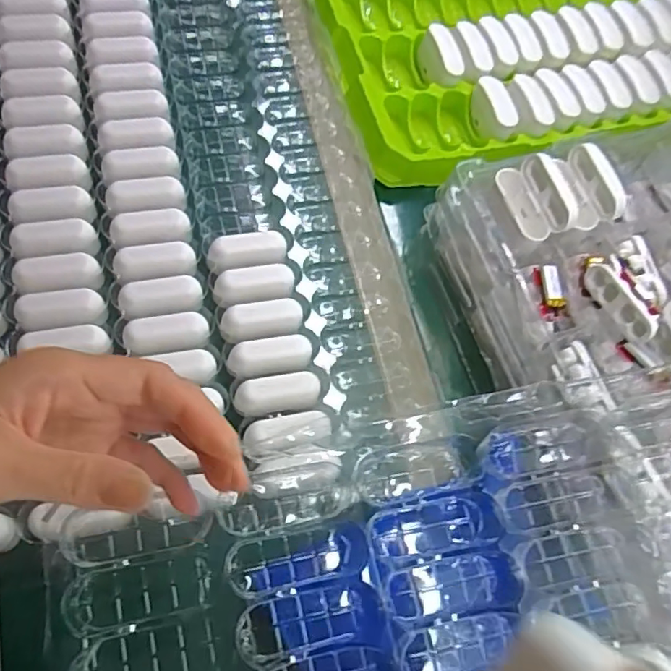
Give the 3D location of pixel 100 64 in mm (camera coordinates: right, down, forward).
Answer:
(-210, -238, 489)

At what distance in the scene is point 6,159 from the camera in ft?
1.431

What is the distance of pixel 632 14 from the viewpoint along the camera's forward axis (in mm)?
630

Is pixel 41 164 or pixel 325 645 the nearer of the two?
pixel 325 645

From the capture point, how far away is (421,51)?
585 mm

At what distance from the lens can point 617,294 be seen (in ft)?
1.360

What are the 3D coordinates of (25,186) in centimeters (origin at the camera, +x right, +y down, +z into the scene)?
(-25.0, -11.9, 42.8)

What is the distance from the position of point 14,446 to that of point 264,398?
216 millimetres

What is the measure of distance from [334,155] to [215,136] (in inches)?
4.31

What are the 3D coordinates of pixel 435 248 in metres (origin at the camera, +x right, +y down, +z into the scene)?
(0.082, -0.071, 0.485)

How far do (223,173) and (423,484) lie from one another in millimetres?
326

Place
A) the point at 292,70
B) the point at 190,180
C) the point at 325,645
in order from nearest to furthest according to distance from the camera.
1. the point at 325,645
2. the point at 190,180
3. the point at 292,70

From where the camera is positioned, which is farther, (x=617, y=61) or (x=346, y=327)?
(x=617, y=61)

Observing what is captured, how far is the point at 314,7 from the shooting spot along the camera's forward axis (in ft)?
1.909

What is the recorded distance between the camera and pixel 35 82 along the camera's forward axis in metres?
0.465

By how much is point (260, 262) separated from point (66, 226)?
0.501 feet

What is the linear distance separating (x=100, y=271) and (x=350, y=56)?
1.069 feet

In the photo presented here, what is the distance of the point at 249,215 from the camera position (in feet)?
1.579

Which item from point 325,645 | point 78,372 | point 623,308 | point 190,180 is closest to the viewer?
point 78,372

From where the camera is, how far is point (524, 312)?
1.409 ft

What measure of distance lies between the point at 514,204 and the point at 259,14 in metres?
0.334

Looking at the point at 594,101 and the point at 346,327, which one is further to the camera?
the point at 594,101

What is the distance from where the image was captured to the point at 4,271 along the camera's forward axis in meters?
0.400
